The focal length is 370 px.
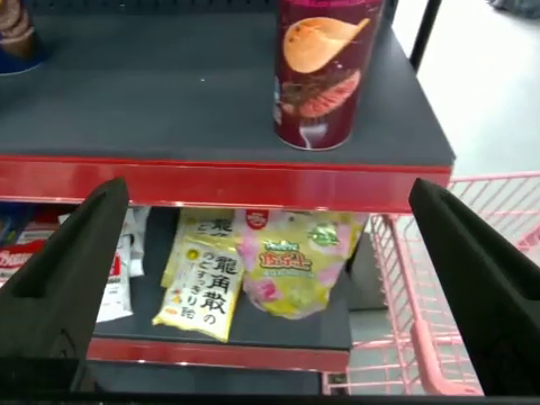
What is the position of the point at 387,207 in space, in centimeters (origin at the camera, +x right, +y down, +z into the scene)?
(9.3, 0.4, 30.5)

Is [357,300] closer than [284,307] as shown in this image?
No

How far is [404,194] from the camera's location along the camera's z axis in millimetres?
300

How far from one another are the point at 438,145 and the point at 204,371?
856mm

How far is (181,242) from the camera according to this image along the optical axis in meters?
0.712

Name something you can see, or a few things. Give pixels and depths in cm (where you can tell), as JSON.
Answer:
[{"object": "maroon can", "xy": [325, 68], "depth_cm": 24.3}, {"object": "pink cart", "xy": [393, 315]}]

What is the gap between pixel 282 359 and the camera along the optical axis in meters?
0.621

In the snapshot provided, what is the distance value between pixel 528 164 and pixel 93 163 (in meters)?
2.013

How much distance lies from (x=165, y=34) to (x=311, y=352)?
526 millimetres

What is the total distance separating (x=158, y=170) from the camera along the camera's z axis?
11.42 inches

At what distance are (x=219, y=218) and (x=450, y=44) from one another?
241.2 cm

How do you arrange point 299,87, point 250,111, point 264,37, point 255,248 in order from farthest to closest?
point 255,248 → point 264,37 → point 250,111 → point 299,87

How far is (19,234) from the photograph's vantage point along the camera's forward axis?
0.713 metres

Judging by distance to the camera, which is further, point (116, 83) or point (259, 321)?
point (259, 321)

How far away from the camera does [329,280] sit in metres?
0.585

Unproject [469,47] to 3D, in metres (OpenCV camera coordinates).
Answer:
(1.284, -1.002, 2.495)

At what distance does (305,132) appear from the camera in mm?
281

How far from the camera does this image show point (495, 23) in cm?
271.3
